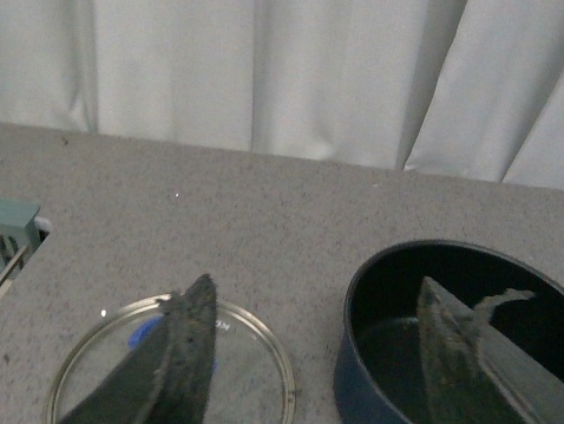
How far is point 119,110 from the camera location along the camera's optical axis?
595 mm

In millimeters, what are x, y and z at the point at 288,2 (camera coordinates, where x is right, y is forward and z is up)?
(7, 506, 226)

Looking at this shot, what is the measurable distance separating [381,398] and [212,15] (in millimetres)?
420

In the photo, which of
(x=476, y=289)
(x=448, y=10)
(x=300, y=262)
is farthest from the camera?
(x=448, y=10)

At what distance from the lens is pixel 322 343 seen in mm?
383

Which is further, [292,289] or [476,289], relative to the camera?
[292,289]

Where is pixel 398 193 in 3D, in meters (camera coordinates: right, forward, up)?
(0.139, 0.568, 0.023)

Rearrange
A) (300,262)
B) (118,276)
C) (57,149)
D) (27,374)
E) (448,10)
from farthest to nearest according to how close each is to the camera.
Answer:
(57,149) > (448,10) > (300,262) > (118,276) > (27,374)

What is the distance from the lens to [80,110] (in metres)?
0.61

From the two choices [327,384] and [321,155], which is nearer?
[327,384]

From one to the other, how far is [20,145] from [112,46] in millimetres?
177

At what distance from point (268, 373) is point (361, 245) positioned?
184 mm

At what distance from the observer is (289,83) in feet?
1.84

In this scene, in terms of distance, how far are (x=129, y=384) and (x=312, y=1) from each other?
0.50 meters

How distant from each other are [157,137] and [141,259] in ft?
0.74

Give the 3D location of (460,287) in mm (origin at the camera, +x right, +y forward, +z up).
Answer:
(141, 375, -59)

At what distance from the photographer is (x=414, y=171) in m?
0.61

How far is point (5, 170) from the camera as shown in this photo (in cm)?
53.8

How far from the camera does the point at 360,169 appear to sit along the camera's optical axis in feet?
1.97

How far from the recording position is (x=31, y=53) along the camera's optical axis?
21.90 inches

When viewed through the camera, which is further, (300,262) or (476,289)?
(300,262)

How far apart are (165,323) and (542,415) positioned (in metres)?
0.06

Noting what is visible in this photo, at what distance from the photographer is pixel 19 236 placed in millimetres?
470
